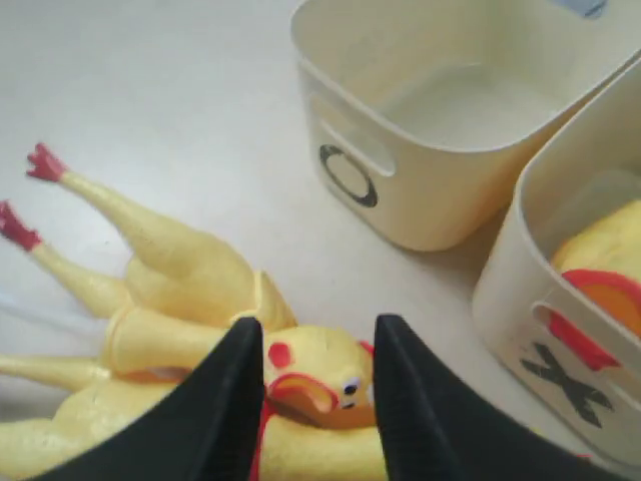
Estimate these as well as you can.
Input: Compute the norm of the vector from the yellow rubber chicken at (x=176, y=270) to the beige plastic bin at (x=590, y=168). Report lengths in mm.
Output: 316
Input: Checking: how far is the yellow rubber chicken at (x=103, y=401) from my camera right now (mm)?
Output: 266
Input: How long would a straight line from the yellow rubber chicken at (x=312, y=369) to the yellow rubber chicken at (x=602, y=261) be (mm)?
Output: 154
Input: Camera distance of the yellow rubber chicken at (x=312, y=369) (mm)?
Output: 259
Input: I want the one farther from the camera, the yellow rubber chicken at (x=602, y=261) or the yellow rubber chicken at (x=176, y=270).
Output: yellow rubber chicken at (x=176, y=270)
